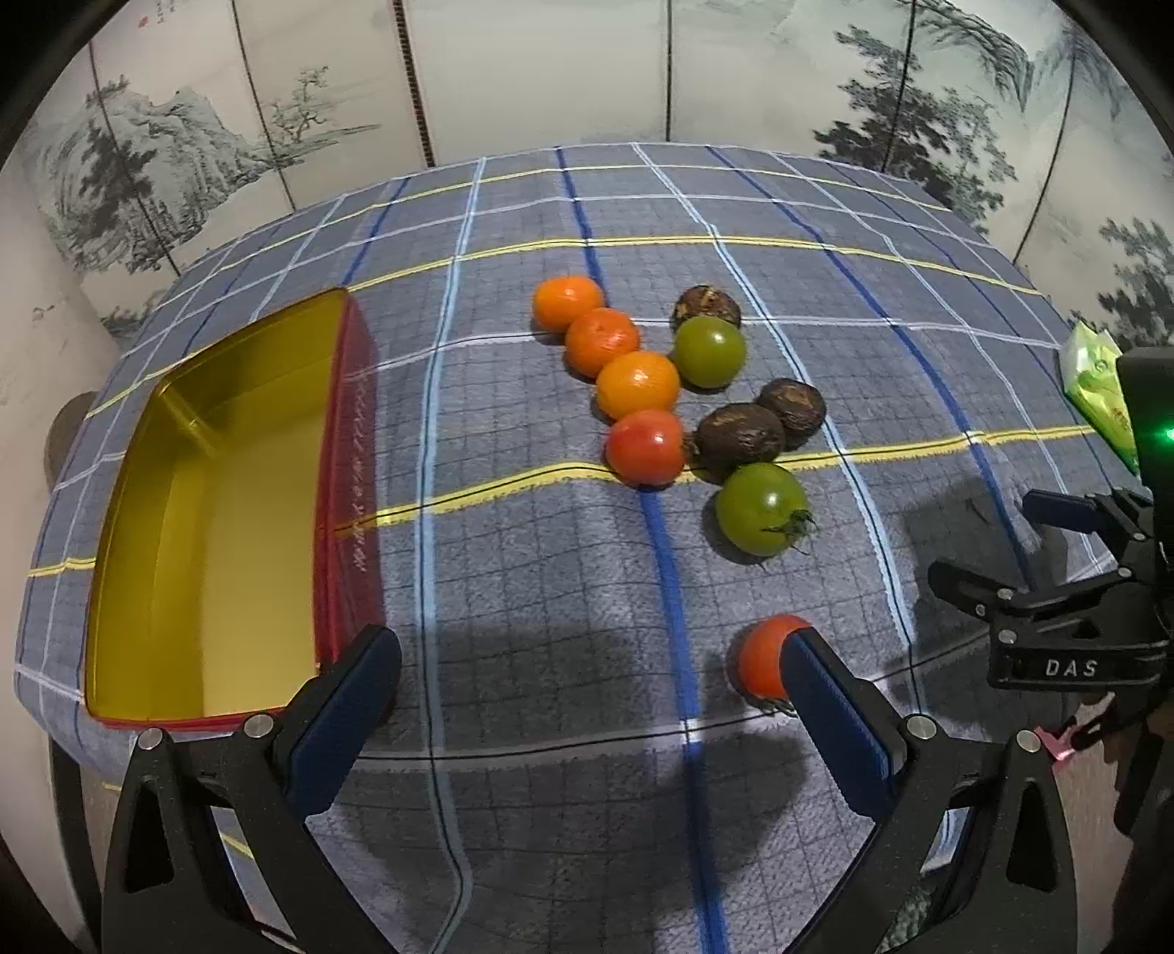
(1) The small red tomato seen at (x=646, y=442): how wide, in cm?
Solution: around 3.2 cm
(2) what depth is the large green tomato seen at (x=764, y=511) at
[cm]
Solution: around 15.2 cm
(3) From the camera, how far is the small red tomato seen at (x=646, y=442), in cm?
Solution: around 17.6 cm
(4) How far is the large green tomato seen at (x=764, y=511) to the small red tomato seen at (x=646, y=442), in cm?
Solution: around 5.4 cm
